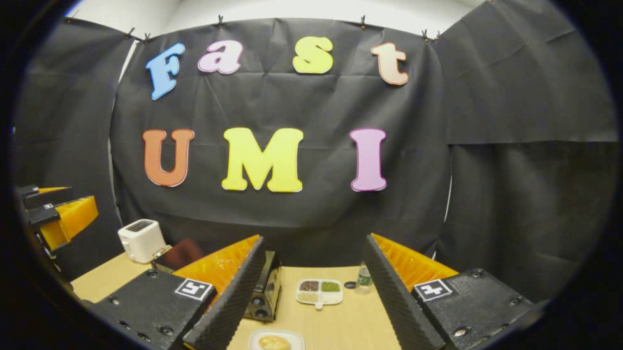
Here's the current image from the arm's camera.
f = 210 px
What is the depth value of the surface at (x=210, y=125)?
The surface at (x=210, y=125) is at a depth of 79 cm.
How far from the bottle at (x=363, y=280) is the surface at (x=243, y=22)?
Between the surface at (x=243, y=22) and the bottle at (x=363, y=280), the distance is 147 cm.
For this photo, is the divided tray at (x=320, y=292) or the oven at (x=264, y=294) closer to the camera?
When the divided tray at (x=320, y=292) and the oven at (x=264, y=294) are compared by distance to the camera, the closer is the oven.
